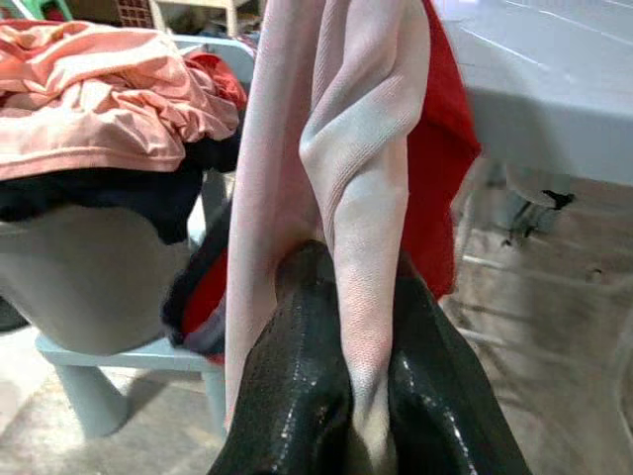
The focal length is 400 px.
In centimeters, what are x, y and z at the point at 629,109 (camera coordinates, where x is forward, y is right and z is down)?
(21.7, 17.1, -6.8)

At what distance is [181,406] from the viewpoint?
0.802 m

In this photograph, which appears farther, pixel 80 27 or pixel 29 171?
pixel 80 27

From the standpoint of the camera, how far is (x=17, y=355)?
0.863 meters

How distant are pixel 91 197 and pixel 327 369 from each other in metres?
0.383

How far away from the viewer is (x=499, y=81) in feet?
0.773

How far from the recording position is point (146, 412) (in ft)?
2.601

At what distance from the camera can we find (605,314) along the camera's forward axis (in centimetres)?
95.6

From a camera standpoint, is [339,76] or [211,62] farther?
[211,62]

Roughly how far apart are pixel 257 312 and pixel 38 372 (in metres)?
0.978

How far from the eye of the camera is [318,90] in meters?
0.070

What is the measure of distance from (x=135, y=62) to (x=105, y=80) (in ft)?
0.116

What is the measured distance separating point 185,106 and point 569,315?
97.1 centimetres

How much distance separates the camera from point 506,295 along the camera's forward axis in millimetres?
993

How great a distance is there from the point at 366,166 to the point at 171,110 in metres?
0.408

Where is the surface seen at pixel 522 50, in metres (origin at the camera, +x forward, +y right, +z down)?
(0.283, 0.148, -0.131)

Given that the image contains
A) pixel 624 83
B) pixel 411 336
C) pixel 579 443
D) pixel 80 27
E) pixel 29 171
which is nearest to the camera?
pixel 411 336

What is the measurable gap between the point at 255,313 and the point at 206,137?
408 mm

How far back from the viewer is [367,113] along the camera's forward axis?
6.2 cm

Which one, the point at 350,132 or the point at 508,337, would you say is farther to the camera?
the point at 508,337

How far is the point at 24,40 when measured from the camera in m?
0.422

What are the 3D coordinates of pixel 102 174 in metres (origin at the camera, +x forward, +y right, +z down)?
(0.371, -0.199, -0.055)

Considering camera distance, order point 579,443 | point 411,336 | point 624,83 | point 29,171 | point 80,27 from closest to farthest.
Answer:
point 411,336, point 624,83, point 29,171, point 80,27, point 579,443
